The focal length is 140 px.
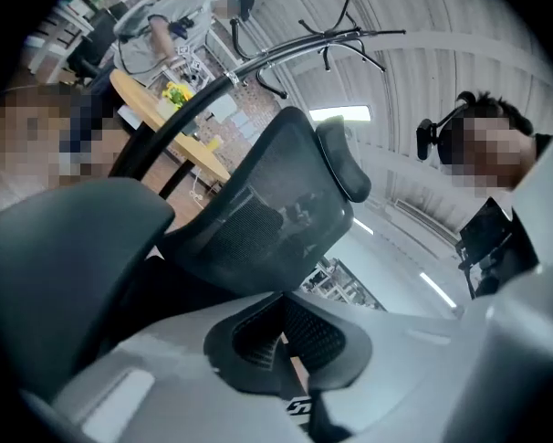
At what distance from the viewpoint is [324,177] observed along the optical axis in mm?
433

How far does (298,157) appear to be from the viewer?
1.200ft

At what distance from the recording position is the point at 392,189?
208.3 cm

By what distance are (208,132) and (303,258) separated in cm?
257.4

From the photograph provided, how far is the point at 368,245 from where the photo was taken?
138.74 inches

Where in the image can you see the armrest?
(57, 250)

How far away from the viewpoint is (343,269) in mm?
3640

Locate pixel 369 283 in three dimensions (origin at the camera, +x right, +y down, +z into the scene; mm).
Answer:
(2518, 1707, 3148)

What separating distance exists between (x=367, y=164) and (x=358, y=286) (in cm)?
308.6

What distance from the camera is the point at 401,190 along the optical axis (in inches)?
75.76

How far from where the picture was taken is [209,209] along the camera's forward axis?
0.275m

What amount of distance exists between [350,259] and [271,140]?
4232 millimetres

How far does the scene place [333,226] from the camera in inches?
19.64

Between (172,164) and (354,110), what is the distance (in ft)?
8.972

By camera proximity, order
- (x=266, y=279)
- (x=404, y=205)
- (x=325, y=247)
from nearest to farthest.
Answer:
(x=266, y=279)
(x=325, y=247)
(x=404, y=205)

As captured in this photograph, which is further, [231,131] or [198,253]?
[231,131]

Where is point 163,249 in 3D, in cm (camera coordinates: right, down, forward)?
(-28.5, 7.2, 29.0)

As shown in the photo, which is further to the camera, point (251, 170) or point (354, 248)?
point (354, 248)

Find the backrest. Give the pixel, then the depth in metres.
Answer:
[266,213], 0.357 metres
